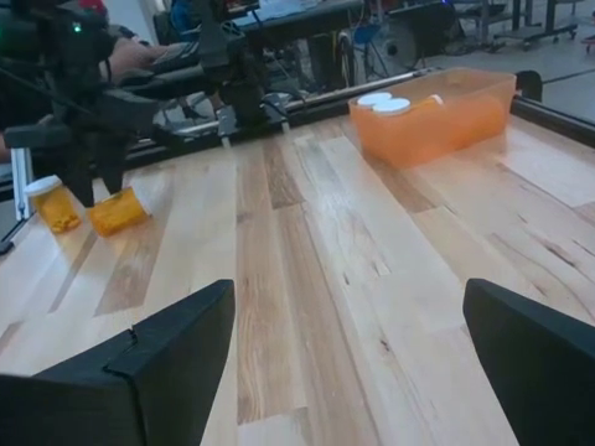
### Where along the depth axis is point column 580, row 157, counting from the camera?
0.417 m

### What's the distance to point column 82, row 292 from the camera position?
0.407 m

### Depth of point column 567, row 175 from the viewer?
0.395 m

### point column 552, row 322 vs point column 78, row 179, which is further away
Point column 78, row 179

### Let me know the depth of point column 284, row 413.
0.241 m

### point column 232, row 67 further than 0.4 m from cam
(yes/no)
Yes

